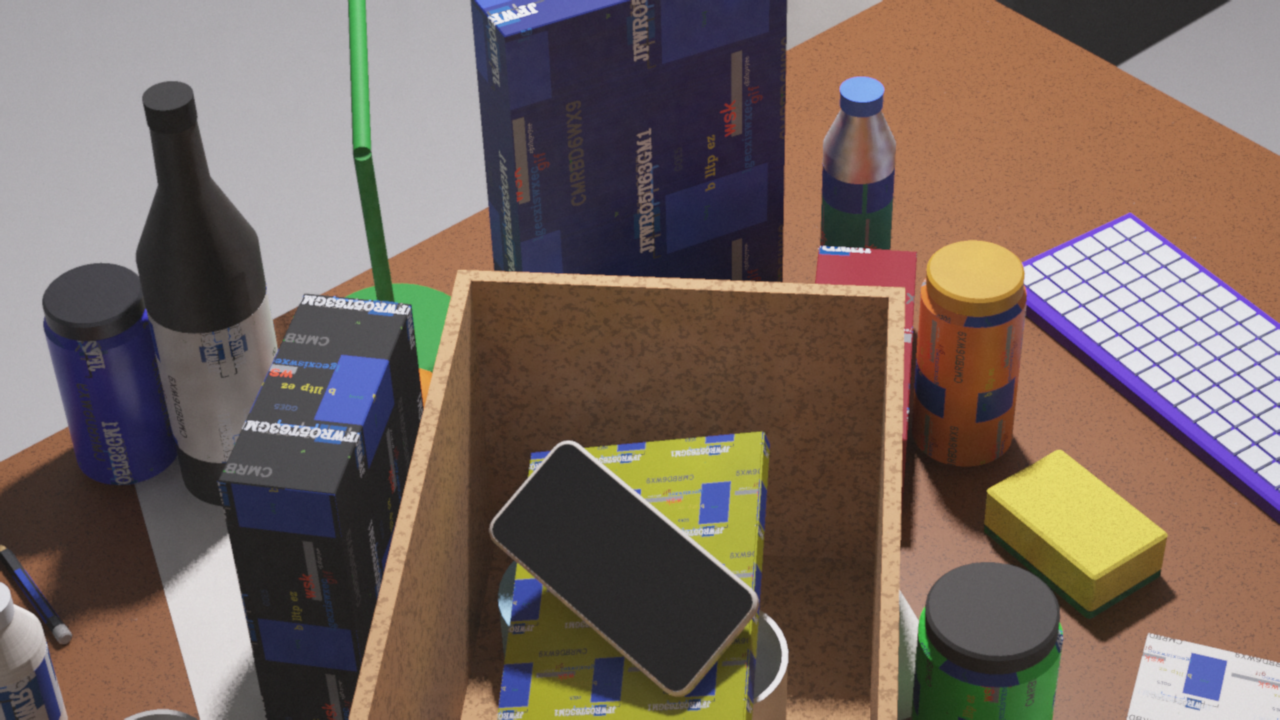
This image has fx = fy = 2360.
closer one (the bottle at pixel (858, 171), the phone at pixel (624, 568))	the phone
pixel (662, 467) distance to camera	4.4 feet
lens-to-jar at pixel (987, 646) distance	4.2 feet
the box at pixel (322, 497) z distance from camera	4.1 feet
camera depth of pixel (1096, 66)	6.3 feet
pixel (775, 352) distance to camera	4.6 feet
